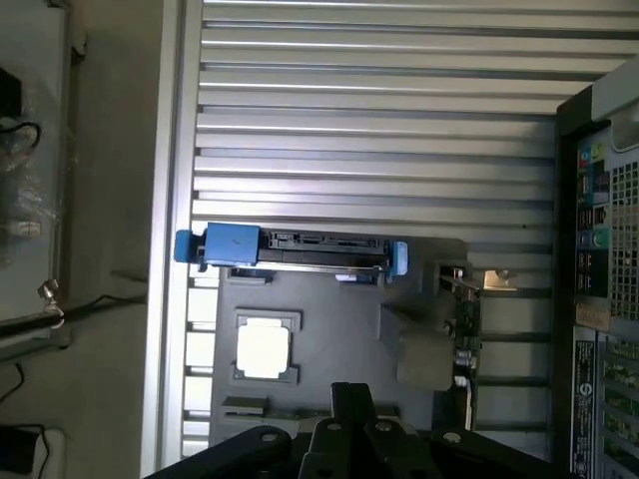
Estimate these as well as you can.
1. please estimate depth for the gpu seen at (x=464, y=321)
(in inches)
11.4 inches
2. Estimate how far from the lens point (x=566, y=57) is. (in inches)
14.0 inches
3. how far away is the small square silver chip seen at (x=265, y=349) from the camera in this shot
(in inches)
13.0 inches
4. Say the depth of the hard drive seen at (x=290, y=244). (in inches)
7.9 inches
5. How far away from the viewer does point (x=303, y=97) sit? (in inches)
14.2 inches
